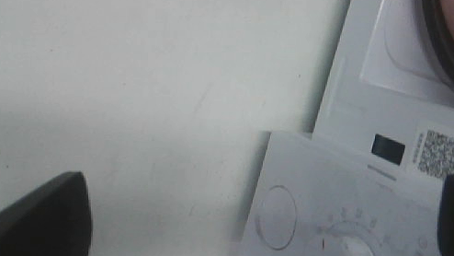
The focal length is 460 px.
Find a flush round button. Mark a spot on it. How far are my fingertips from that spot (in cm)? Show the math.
Where the fingertips would meet: at (266, 206), depth ≈ 12.0 cm
Flush round button: at (277, 214), depth ≈ 28.4 cm
Forward = object depth - fingertip depth = 28.4 - 12.0 = 16.4 cm
Right of the fingertips ≈ 0.7 cm
Down from the fingertips ≈ 4.7 cm
Distance = √(forward² + right² + down²) = √(16.4² + 0.7² + 4.7²) = 17.1 cm
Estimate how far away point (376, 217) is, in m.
0.22
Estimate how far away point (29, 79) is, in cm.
23.3
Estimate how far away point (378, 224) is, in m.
0.22
